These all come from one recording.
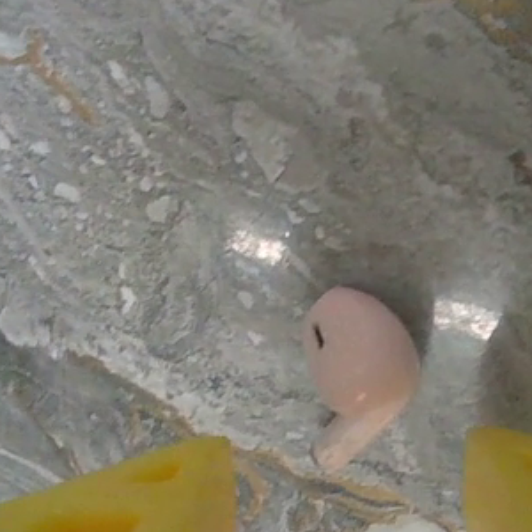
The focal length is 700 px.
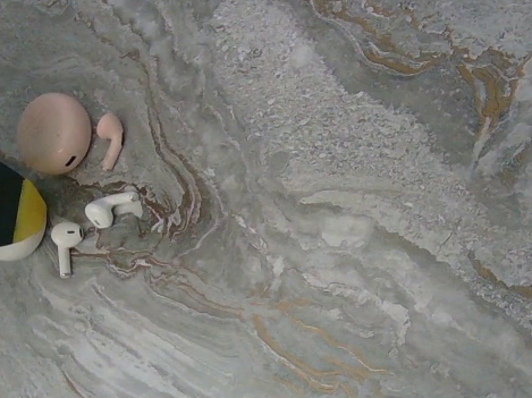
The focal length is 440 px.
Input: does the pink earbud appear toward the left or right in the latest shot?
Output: left
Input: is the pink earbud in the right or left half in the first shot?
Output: right
